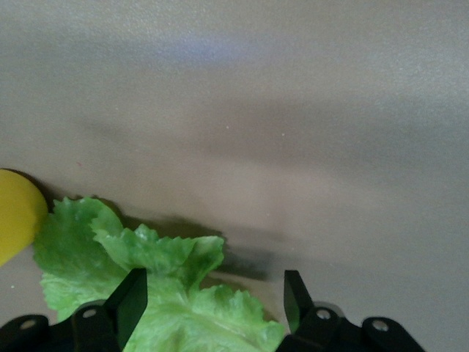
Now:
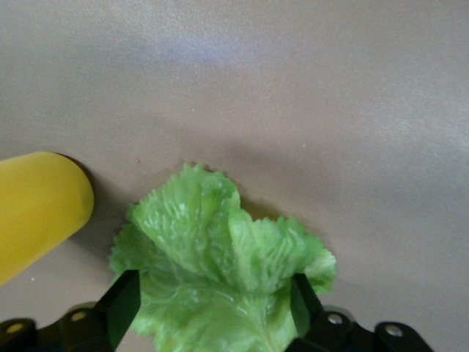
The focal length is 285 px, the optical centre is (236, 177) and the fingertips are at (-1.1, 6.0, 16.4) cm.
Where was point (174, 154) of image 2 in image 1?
[110, 153]
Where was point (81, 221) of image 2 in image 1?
[36, 227]
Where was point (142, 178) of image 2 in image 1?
[86, 178]
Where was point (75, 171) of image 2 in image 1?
[21, 183]
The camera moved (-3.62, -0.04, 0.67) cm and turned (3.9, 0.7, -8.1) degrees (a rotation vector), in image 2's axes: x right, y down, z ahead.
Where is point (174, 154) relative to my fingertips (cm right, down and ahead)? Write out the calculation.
In image 1: (110, 153)
Lens distortion: small
Without the rotation = (110, 153) rotated by (-3.9, -0.7, 8.1) degrees = (110, 155)
Disparity in x = 110 - 174 = -64 px
Pixels from centre = 110 - 236 = -126 px
Depth = (focal length * move right - pixels from centre * move ahead) / disparity = (285 * (-3.62) - (-126) * 0.67) / (-64) = (-1031.7 - (-84.42)) / (-64) = -947.28 / (-64) = 14.8 cm
Right of the camera = (x - centre x) * depth / focal length = (174 - 236) * 14.8 / 285 = -3.2 cm
Down from the camera = (y - centre y) * depth / focal length = (154 - 177) * 14.8 / 285 = -1.2 cm
From the fingertips = (right, down, depth) - fingertips = (-3.2, -1.2, 14.8) - (-1.1, 6.0, 16.4) = (-2.1, -7.2, -1.6) cm
Between the fingers? no
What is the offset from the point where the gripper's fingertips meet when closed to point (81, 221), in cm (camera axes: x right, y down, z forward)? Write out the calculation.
In image 1: (36, 227)
Lens distortion: small
Without the rotation = (36, 227) rotated by (-3.9, -0.7, 8.1) degrees = (22, 218)
Disparity in x = 22 - 81 = -59 px
Pixels from centre = 22 - 236 = -214 px
Depth = (focal length * move right - pixels from centre * move ahead) / disparity = (285 * (-3.62) - (-214) * 0.67) / (-59) = (-1031.7 - (-143.38)) / (-59) = -888.32 / (-59) = 15.1 cm
Right of the camera = (x - centre x) * depth / focal length = (81 - 236) * 15.1 / 285 = -8.2 cm
Down from the camera = (y - centre y) * depth / focal length = (221 - 177) * 15.1 / 285 = 2.3 cm
From the fingertips = (right, down, depth) - fingertips = (-8.2, 2.3, 15.1) - (-1.1, 6.0, 16.4) = (-7.1, -3.7, -1.3) cm
Between the fingers? no
